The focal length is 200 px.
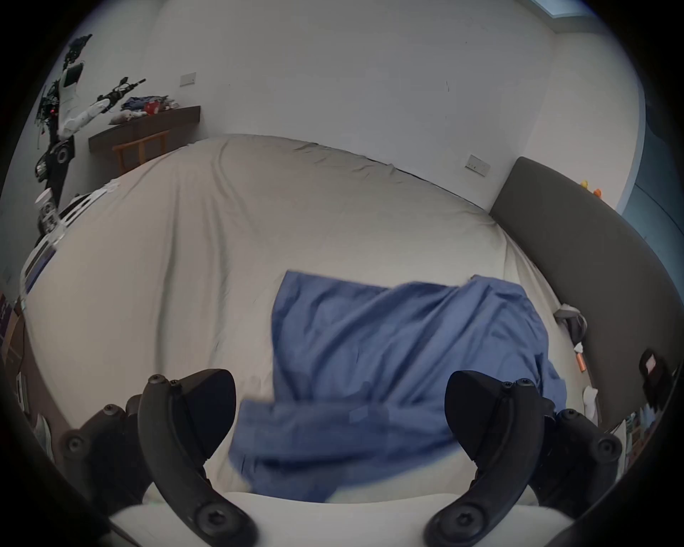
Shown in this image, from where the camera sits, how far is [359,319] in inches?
10.32

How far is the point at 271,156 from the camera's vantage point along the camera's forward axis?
0.746 metres

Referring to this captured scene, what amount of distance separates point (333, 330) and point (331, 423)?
0.111 m

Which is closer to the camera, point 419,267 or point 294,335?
point 294,335

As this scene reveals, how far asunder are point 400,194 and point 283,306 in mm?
692

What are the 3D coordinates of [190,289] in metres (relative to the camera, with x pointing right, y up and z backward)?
(-0.216, -0.022, -0.236)

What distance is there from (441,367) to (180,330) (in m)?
0.342

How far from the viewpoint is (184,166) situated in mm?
530

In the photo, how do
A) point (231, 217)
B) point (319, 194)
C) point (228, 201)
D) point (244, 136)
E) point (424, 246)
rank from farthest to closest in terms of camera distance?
point (244, 136) > point (319, 194) > point (424, 246) > point (228, 201) > point (231, 217)

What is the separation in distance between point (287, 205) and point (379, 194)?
361 millimetres

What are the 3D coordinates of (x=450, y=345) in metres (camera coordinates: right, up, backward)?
(0.162, -0.106, -0.264)

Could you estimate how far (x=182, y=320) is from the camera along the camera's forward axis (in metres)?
0.203

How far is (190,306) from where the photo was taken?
0.721ft

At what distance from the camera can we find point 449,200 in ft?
3.129

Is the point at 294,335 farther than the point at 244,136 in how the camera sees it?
No

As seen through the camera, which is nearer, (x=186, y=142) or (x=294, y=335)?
(x=294, y=335)

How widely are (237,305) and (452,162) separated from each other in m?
1.400

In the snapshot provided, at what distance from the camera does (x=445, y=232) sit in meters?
0.601

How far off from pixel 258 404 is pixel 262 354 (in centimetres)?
6.0

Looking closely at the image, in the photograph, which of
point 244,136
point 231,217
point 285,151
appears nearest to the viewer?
point 231,217

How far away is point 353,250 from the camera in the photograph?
1.314 ft

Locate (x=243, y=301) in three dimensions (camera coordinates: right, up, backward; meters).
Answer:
(-0.135, -0.037, -0.254)

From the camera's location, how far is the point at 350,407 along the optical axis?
181 mm
